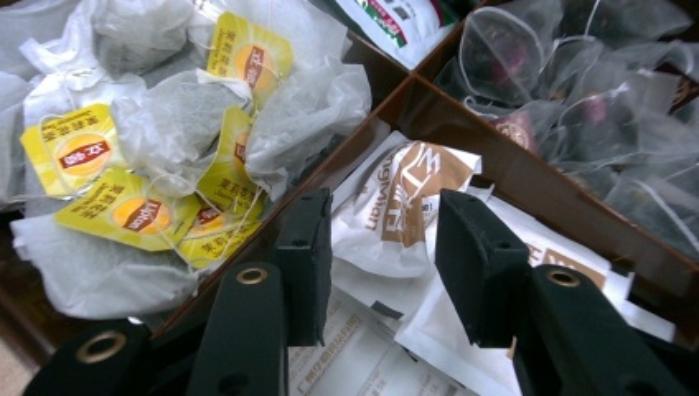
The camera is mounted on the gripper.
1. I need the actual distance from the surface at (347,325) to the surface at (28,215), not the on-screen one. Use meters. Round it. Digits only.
0.11
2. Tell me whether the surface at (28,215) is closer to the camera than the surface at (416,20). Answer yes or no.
Yes
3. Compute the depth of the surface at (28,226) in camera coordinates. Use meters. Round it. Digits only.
0.09
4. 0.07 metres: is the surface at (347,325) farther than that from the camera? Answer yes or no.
Yes
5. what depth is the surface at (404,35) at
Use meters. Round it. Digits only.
0.14
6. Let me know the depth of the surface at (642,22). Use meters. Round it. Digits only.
0.15
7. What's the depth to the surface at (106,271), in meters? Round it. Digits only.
0.09
